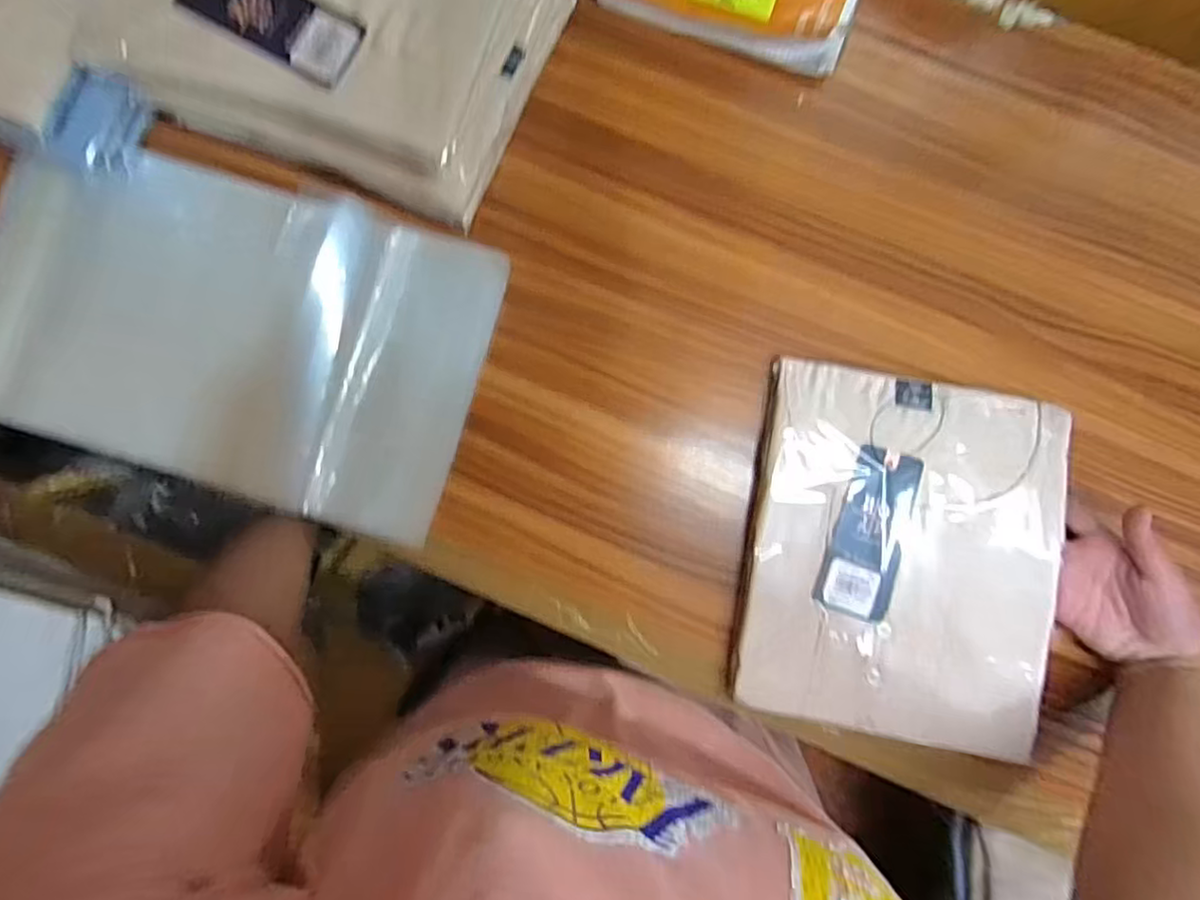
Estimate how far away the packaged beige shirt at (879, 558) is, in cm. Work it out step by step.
Opposite edges: (933, 382), (877, 738)
Actual size ≈ 26.2 cm
Size in the image = √((933 − 877)² + (738 − 382)²) = 360 px
Focal length ≈ 630 px
Distance = focal length × actual size / size in the image = 630 × 26.2 / 360 = 45.9 cm
